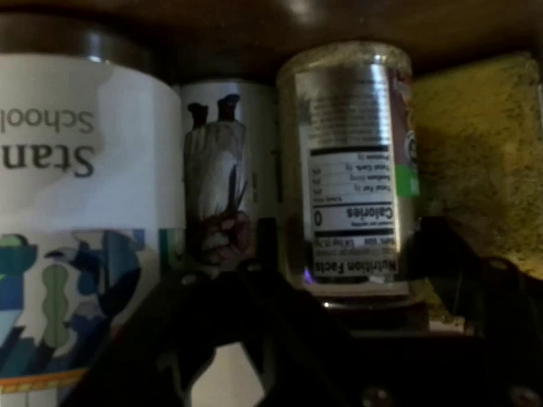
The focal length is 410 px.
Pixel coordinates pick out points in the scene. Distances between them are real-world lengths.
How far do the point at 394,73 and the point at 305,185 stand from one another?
0.05m

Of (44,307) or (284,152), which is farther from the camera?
(284,152)

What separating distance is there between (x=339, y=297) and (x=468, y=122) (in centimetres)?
8.8

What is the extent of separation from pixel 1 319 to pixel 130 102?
6.8 centimetres

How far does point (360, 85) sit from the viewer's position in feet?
0.49

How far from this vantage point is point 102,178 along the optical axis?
117 mm

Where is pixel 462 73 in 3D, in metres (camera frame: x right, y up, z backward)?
(0.078, 0.053, -0.169)

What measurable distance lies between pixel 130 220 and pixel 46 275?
2.6 centimetres

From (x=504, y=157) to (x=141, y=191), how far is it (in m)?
0.13

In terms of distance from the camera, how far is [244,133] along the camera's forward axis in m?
0.18

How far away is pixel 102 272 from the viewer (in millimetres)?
115

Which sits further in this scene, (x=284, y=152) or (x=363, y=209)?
(x=284, y=152)

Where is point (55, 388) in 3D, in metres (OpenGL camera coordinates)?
(-0.055, -0.047, -0.106)

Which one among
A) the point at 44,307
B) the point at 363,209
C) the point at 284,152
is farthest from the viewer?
the point at 284,152

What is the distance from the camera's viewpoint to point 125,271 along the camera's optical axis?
11.9 cm

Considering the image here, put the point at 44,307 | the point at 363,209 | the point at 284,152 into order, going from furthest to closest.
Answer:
the point at 284,152 → the point at 363,209 → the point at 44,307

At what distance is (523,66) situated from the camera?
0.16 m

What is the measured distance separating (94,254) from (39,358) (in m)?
0.03

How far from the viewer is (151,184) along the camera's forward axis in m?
0.13

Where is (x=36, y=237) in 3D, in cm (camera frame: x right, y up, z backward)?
(-6.1, -0.9, -10.9)

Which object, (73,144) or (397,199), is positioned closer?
(73,144)

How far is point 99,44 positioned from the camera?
0.12 m

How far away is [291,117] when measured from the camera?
162mm
